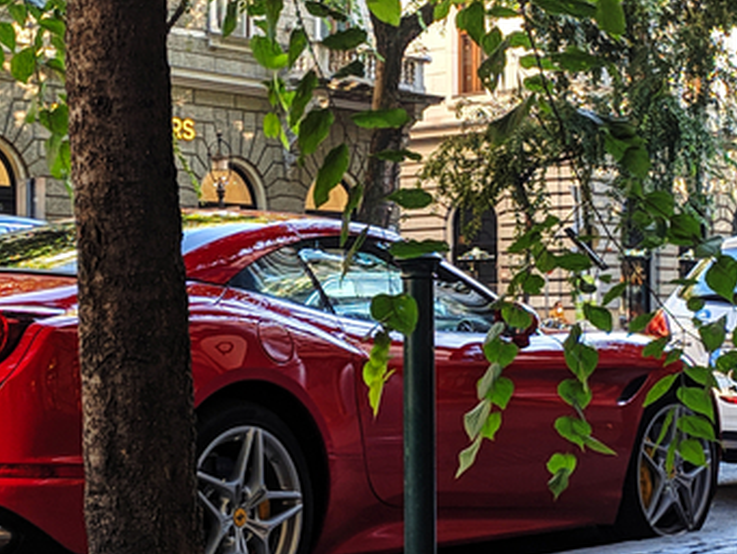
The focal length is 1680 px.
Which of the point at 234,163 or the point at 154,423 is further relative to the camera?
the point at 234,163

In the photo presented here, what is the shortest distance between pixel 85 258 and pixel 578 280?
45.3 inches

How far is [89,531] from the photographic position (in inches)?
152

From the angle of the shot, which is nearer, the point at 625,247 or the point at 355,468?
the point at 625,247

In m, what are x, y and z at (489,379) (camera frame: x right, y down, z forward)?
(0.26, 0.22, 3.64)

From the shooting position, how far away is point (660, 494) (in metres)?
7.68

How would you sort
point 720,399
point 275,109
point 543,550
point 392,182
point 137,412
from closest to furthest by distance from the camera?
1. point 137,412
2. point 275,109
3. point 543,550
4. point 720,399
5. point 392,182

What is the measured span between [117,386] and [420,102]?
3470 cm

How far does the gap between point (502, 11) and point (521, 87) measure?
18cm

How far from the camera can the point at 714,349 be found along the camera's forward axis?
3.74 meters

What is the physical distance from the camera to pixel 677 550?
22.7 feet

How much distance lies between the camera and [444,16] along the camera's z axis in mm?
3981

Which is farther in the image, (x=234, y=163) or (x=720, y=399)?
(x=234, y=163)

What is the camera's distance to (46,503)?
5.11m

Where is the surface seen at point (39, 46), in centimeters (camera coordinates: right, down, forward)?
(-100, -70, 506)

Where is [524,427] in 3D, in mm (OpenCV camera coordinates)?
(635, 612, 6896)

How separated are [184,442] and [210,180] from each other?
1141 inches

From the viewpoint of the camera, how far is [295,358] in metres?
5.95

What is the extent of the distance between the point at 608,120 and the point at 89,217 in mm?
1168

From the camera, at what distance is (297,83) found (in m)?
3.70

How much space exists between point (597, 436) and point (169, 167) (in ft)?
12.8

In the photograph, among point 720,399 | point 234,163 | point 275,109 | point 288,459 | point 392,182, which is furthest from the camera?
point 234,163

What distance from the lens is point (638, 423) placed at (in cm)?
757
